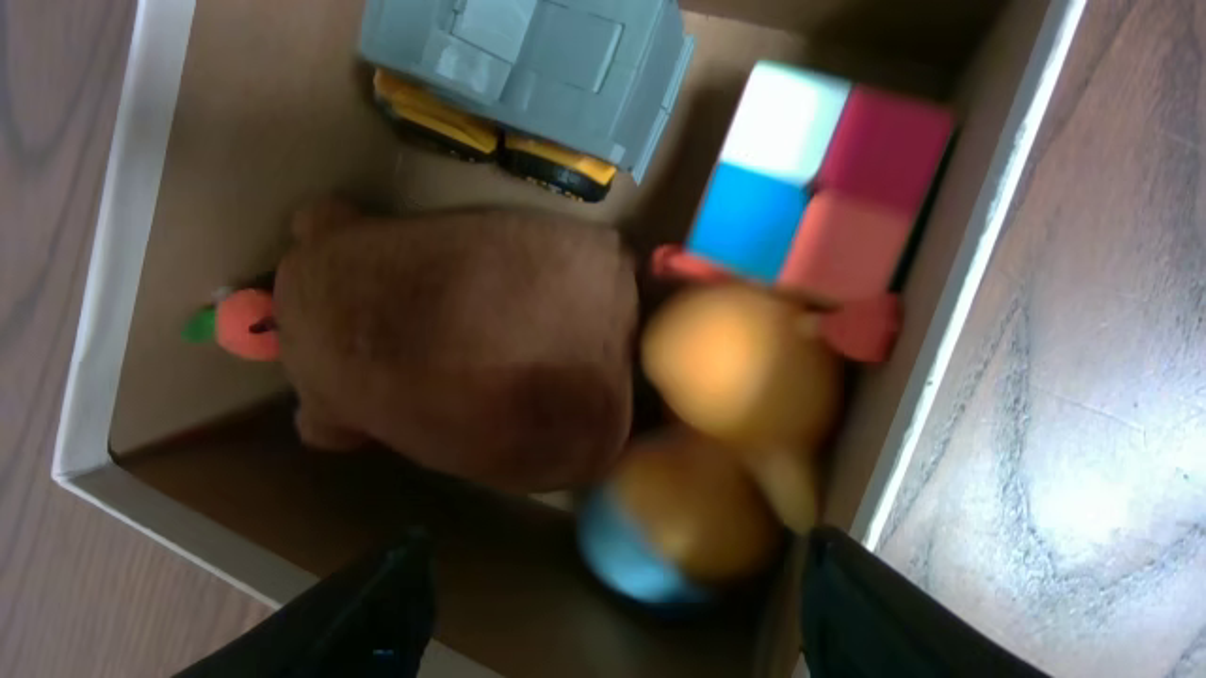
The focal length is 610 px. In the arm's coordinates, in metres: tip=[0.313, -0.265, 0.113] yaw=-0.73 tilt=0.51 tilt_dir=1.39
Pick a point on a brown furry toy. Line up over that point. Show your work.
Brown furry toy: pixel (449, 317)
Where the gripper would land: (677, 463)
Gap right in the image ≈ -0.048 m
Gap up in the image ≈ 0.037 m
Image right, in the arm's axes = (cos(yaw), sin(yaw)) = (cos(-0.73), sin(-0.73)) = (0.745, -0.667)
Image up, in the arm's axes = (-sin(yaw), cos(yaw)) = (0.667, 0.745)
Move = gap right · image right + gap up · image up = -0.048 · (0.745, -0.667) + 0.037 · (0.667, 0.745) = (-0.011, 0.060) m
Target = tip + move = (0.313, -0.265) + (-0.011, 0.060) = (0.302, -0.205) m
Length of the move = √((-0.011)² + 0.060²) = 0.061 m
Lined up already (within 0.02 m)? 0.061 ≥ 0.02, so no
